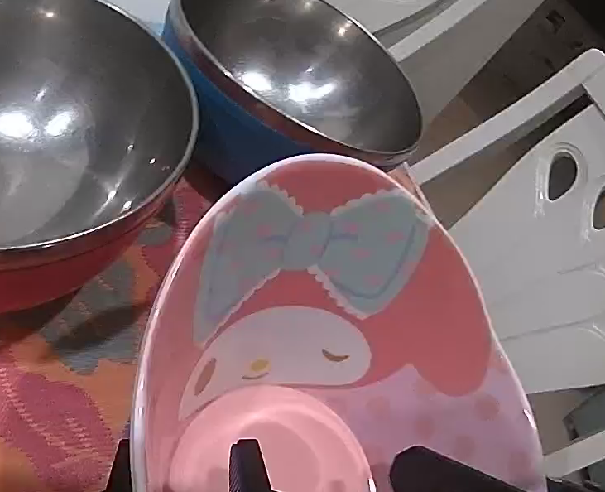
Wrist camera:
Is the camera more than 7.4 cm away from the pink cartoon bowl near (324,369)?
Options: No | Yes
Yes
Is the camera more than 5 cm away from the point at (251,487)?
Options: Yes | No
Yes
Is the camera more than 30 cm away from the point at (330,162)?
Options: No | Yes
No
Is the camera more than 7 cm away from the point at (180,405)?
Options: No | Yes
Yes
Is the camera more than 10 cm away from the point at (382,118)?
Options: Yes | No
Yes
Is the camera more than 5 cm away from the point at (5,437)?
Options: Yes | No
Yes
